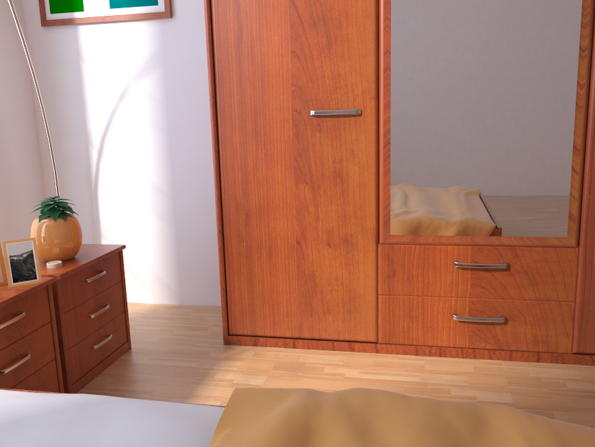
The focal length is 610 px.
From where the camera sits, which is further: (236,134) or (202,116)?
(202,116)

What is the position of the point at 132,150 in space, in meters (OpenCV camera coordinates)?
(-0.78, -0.34, 2.86)

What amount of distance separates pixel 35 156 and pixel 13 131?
19cm

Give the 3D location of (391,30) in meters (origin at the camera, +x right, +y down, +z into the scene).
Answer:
(0.32, -0.65, 2.08)

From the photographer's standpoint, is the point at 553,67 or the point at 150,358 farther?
the point at 150,358

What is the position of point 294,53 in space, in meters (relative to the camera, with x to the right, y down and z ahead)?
(-0.01, -0.60, 2.16)

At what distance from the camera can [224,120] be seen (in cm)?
226

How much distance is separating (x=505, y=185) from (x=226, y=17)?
1.14 metres

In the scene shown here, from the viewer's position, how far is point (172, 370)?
220cm

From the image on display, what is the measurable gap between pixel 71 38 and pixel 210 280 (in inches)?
51.0

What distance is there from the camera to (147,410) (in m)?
1.26

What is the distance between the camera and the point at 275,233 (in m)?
2.30

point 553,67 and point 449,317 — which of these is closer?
point 553,67

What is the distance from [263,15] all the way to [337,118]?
446mm

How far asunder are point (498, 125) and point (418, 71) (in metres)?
0.33

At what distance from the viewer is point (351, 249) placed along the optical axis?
7.39ft

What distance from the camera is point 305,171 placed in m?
2.23

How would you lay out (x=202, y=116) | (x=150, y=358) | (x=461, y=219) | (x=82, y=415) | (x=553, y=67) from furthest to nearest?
1. (x=202, y=116)
2. (x=150, y=358)
3. (x=461, y=219)
4. (x=553, y=67)
5. (x=82, y=415)

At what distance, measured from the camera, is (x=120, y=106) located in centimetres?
283

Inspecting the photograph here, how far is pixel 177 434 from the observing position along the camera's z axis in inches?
45.5

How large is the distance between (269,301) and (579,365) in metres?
1.15

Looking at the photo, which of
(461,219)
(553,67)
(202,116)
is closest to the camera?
(553,67)

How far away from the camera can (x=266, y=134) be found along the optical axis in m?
2.24
